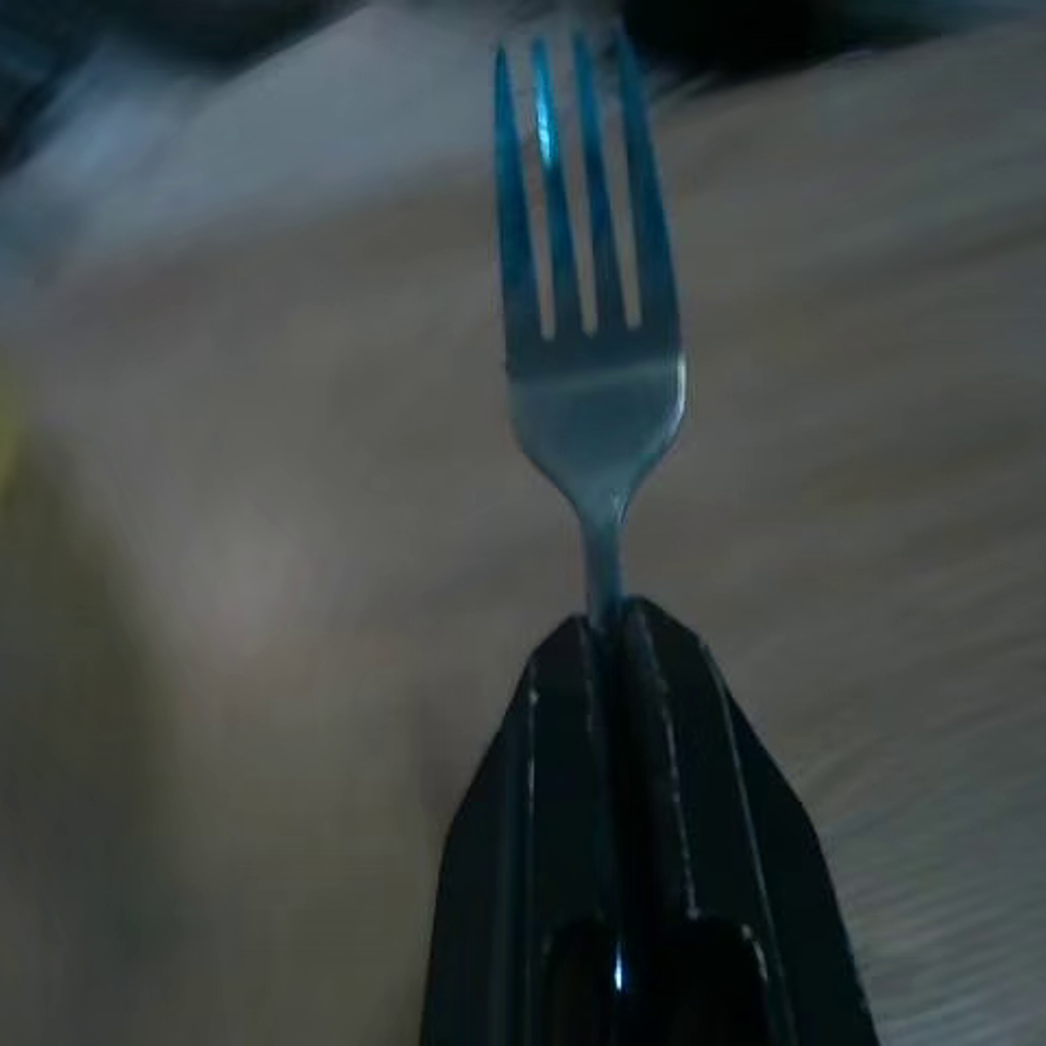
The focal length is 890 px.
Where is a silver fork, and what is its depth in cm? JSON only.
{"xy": [593, 393], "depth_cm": 11.9}
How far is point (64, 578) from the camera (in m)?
0.250
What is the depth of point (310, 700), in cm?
21.8
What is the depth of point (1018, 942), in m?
0.171
